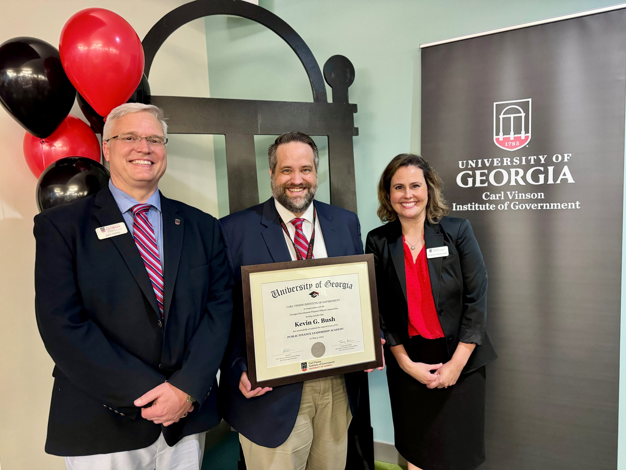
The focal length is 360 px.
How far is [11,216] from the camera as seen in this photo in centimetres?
190

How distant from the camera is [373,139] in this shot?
275 cm

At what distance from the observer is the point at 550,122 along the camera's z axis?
2.16m

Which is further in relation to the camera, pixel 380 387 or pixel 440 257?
pixel 380 387

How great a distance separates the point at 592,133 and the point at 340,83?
152 cm

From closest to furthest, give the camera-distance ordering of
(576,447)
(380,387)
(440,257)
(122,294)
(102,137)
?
(122,294) < (102,137) < (440,257) < (576,447) < (380,387)

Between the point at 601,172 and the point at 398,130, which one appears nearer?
the point at 601,172

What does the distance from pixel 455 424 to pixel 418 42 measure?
8.03ft

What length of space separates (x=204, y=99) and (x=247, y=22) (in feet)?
4.41

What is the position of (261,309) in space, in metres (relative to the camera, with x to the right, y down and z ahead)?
(-0.21, 0.31, 1.50)

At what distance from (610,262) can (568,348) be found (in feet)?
1.86

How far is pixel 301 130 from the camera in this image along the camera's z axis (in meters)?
2.30

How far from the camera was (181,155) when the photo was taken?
2975 millimetres

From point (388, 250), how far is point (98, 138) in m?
1.85

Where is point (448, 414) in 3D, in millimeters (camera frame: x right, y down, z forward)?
(713, 943, 1905)

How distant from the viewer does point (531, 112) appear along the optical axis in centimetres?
219

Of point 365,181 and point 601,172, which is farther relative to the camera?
point 365,181

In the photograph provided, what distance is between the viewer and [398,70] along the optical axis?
2625 millimetres

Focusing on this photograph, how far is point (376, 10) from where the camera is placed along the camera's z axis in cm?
264

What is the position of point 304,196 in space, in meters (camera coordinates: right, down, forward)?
(-0.04, -0.19, 1.75)

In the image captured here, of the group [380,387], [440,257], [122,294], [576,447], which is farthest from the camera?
[380,387]

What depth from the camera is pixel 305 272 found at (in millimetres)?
1568

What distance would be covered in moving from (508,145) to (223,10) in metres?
1.95
